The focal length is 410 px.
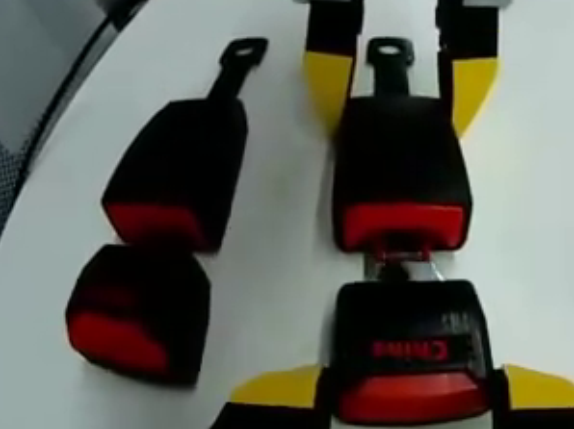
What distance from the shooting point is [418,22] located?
0.257 meters

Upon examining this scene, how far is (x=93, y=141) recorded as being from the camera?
233mm

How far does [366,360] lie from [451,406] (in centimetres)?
2.9

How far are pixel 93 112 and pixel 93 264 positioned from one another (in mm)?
144

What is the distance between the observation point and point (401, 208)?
14.0 cm

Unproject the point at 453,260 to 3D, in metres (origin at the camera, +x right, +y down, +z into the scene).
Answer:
(0.067, 0.020, 0.156)

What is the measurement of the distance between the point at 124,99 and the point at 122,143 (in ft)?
0.142

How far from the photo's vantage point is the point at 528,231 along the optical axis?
0.156 metres

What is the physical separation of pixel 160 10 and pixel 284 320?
11.70 inches

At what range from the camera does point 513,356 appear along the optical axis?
129mm

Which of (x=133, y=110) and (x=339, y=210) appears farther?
(x=133, y=110)

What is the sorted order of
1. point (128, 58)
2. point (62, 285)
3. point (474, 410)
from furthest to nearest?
point (128, 58) → point (62, 285) → point (474, 410)

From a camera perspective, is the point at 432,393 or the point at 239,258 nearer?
the point at 432,393

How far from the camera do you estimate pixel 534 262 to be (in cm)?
14.8

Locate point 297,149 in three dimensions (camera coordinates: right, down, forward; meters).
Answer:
(0.005, -0.032, 0.203)

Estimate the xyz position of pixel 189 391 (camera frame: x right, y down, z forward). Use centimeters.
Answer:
(-4.1, 6.8, 14.5)

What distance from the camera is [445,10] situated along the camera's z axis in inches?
5.82

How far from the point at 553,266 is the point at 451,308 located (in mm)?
67

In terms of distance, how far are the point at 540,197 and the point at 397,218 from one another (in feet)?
0.265

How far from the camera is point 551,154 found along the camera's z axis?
176 mm

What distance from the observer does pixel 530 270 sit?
0.480 ft

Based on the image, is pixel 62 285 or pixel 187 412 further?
pixel 62 285

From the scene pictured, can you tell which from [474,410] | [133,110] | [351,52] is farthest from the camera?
[133,110]
